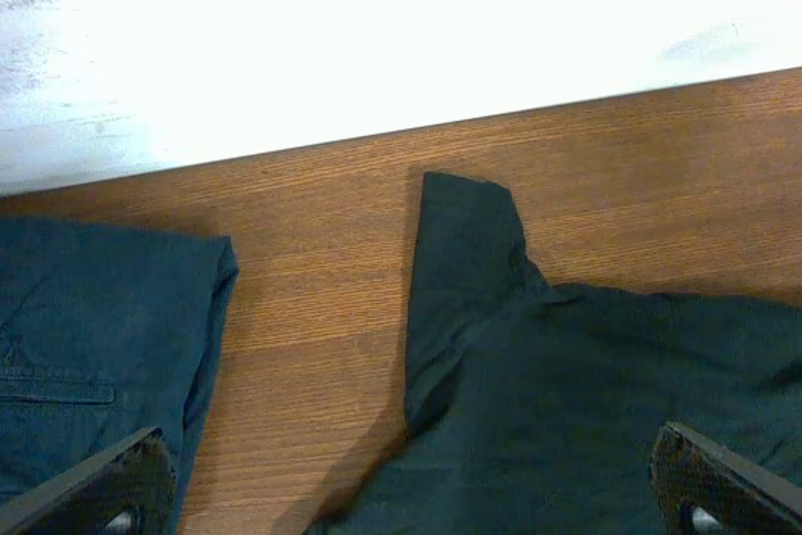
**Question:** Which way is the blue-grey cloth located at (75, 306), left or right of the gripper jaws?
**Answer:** Left

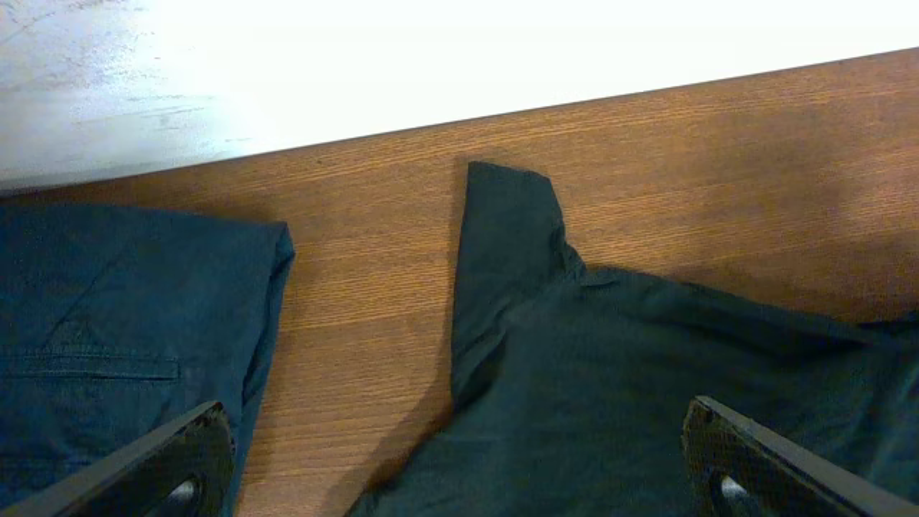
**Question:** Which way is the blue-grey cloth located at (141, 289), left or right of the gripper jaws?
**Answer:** Left

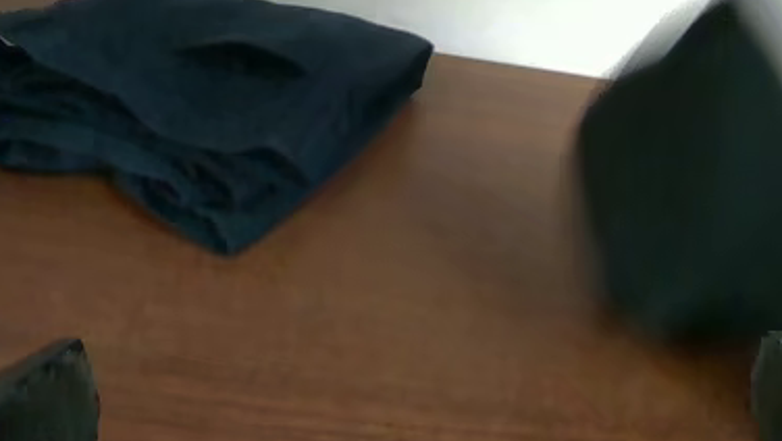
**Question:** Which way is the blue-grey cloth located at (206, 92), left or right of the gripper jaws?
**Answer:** Left

